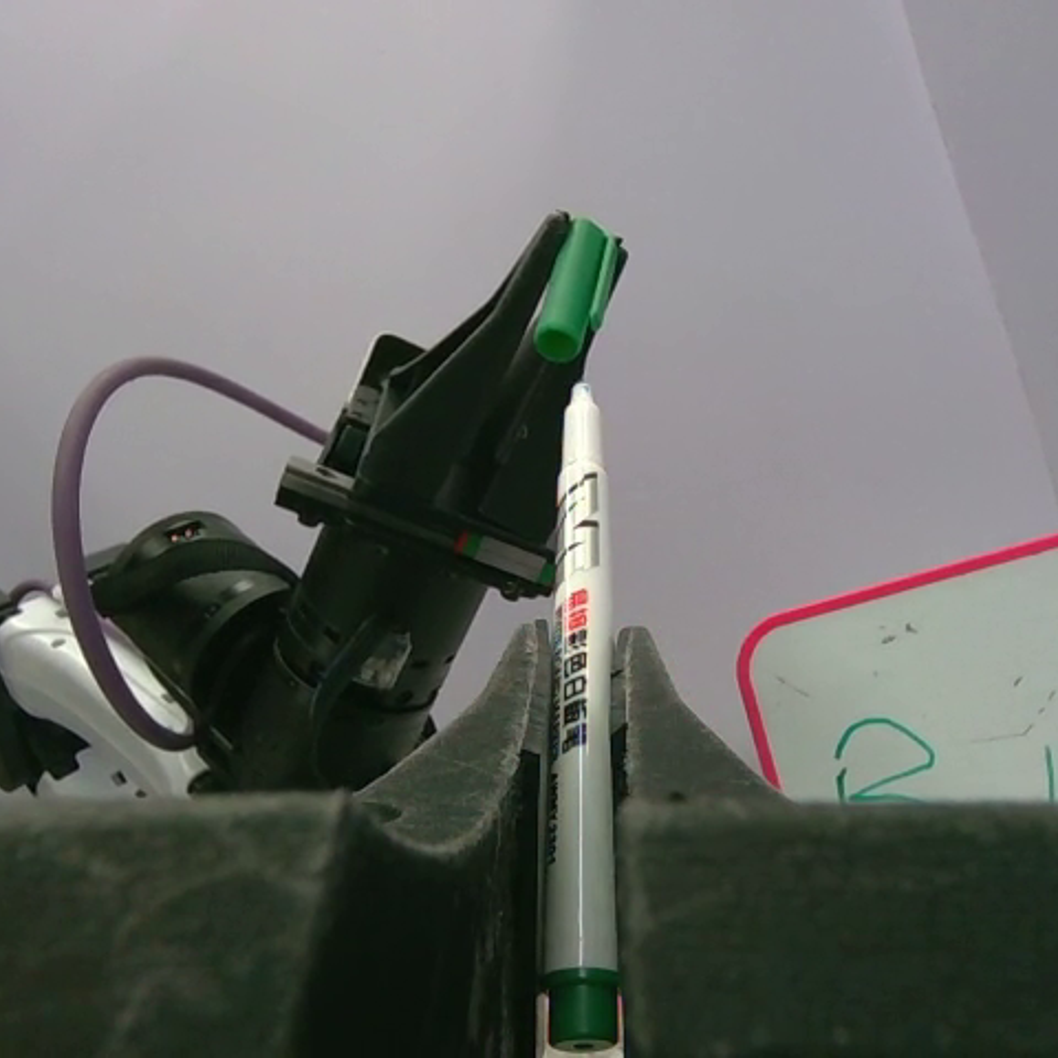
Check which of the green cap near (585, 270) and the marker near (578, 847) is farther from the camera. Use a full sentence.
For the green cap near (585, 270) versus the marker near (578, 847), the deeper object is the green cap.
